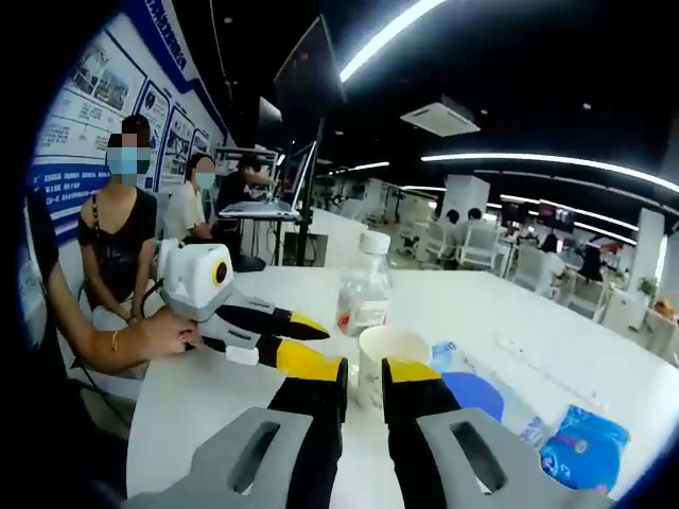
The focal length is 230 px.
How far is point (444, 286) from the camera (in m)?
0.701
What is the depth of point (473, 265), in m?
2.837
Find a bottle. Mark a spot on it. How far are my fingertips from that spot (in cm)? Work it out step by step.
Where the fingertips would meet: at (378, 350), depth ≈ 12.8 cm
Bottle: at (364, 299), depth ≈ 22.8 cm
Ahead = object depth - fingertip depth = 22.8 - 12.8 = 10.0 cm
Right of the fingertips ≈ -0.6 cm
Down from the fingertips ≈ -1.3 cm
Distance = √(ahead² + right² + down²) = √(10.0² + (-0.6)² + (-1.3)²) = 10.1 cm
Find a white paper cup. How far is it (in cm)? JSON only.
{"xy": [380, 341], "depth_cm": 22.5}
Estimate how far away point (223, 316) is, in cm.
20.2
